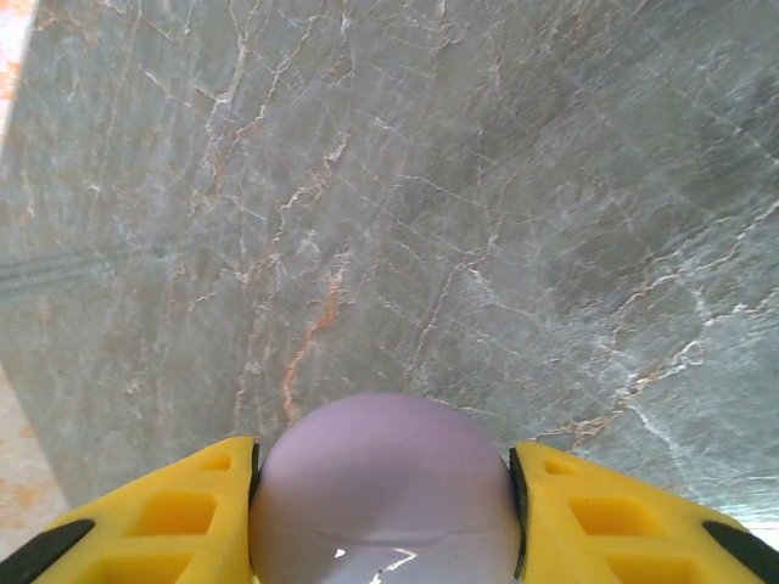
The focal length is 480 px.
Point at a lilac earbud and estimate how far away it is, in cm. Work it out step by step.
Position in the image: (385, 489)
Edge pixels: (258, 489), (510, 489)
Size in pixels = 510 − 258 = 252 px
Actual size ≈ 4.3 cm
Distance from the camera = focal length × actual size / size in pixels = 480 × 4.3 / 252 = 8.2 cm
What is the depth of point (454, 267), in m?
0.161
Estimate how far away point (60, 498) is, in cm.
57.0
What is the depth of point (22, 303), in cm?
43.4
